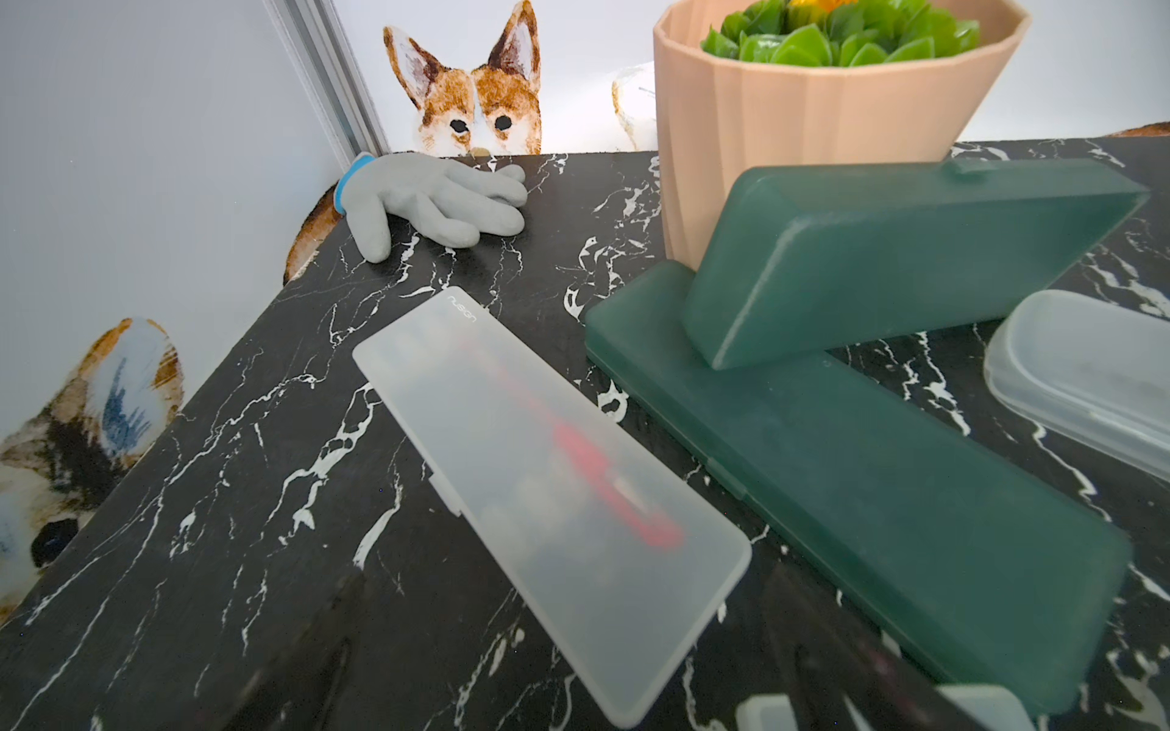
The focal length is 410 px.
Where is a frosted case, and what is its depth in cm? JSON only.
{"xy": [549, 495], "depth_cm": 15.9}
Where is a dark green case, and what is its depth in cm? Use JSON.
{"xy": [886, 508], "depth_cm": 13.8}
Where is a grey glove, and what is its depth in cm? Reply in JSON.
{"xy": [437, 203], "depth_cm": 31.0}
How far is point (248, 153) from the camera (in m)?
0.320
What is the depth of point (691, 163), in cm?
18.2
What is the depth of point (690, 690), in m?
0.134
